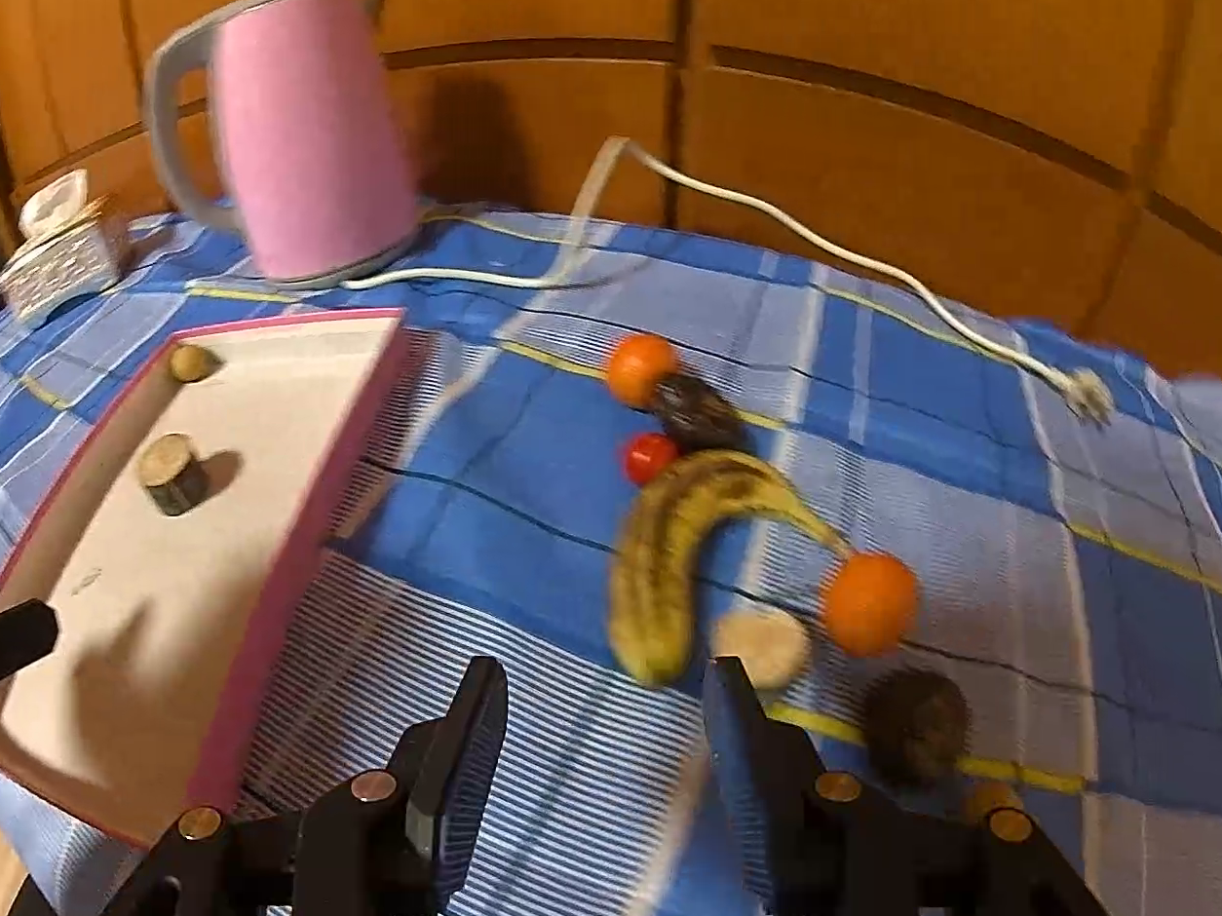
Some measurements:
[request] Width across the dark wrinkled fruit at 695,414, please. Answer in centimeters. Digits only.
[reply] 4.6
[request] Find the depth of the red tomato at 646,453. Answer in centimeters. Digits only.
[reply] 26.4
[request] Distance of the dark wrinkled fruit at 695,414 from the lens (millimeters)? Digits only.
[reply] 271
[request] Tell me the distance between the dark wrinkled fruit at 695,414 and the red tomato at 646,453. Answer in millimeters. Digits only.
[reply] 31
